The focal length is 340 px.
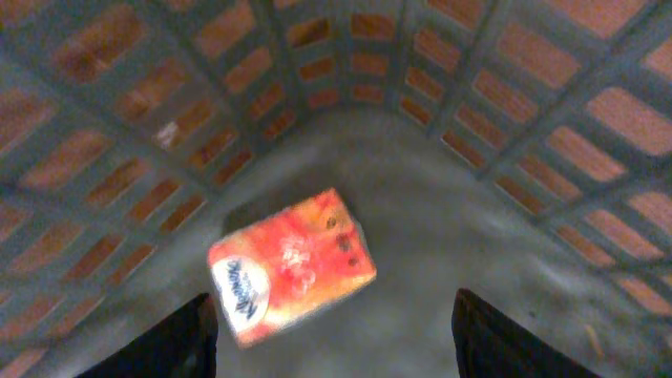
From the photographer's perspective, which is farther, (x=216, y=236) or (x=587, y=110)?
(x=216, y=236)

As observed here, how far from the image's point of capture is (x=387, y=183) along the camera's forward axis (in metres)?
0.204

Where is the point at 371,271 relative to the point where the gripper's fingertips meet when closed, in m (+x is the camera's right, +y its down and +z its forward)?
(0.017, 0.005, 0.069)

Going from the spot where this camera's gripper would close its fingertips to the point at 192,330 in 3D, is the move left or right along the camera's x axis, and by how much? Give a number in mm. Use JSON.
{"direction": "left", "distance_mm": 33}

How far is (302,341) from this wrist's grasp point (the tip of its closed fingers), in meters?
0.106

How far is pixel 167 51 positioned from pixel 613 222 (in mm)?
187

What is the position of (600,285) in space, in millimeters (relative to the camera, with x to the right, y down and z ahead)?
(135, 49, 174)

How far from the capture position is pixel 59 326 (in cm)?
16.9

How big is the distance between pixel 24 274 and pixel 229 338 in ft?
0.325

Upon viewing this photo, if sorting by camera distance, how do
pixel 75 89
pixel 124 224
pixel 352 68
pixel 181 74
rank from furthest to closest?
1. pixel 352 68
2. pixel 124 224
3. pixel 181 74
4. pixel 75 89

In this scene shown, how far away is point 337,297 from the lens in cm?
16.1

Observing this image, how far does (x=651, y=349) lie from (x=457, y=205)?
11.2 centimetres

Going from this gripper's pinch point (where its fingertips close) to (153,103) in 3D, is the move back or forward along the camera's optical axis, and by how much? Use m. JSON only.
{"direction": "forward", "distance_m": 0.028}

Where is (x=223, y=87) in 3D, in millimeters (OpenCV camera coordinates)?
(-47, -43, 142)

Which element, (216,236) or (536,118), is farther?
(216,236)

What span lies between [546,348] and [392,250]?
12.9 cm

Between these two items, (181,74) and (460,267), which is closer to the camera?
(181,74)

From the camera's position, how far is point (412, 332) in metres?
0.182

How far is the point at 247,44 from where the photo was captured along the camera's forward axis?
0.443 ft

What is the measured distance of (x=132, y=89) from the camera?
114 mm

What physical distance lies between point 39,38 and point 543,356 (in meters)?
0.137

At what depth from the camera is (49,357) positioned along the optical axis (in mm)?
179

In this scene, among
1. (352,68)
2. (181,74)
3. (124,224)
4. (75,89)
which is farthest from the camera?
(352,68)

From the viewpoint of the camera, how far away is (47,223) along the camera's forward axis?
12.6 centimetres

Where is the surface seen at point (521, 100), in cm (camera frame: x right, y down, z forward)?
(7.4, -3.6, 13.5)

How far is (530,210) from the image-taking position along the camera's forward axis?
17.8cm

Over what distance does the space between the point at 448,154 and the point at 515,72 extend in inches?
2.89
